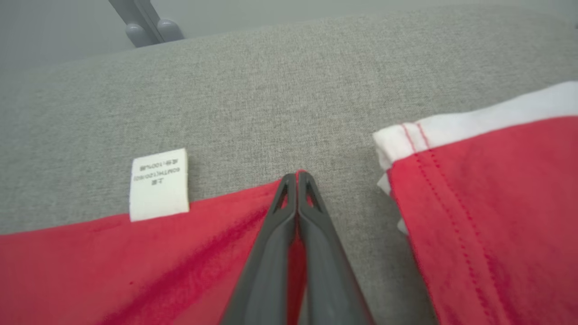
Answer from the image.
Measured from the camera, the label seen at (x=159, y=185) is 10.8 cm away.
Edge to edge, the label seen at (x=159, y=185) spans 3.0 cm.
